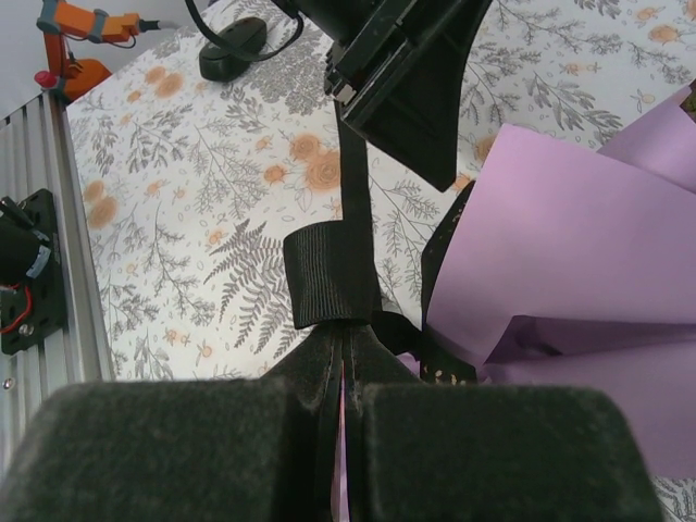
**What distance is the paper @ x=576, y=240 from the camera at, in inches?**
It's roughly 6.8 inches from the lens.

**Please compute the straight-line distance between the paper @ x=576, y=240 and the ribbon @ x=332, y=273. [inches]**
About 4.4 inches apart.

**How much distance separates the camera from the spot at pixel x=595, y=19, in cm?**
Depth: 36.4 centimetres.

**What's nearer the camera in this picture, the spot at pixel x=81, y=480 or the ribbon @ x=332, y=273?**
The spot at pixel x=81, y=480.

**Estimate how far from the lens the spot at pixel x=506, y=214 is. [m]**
About 0.181 metres.

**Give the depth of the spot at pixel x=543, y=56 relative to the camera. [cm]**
Estimated at 36.6 centimetres.

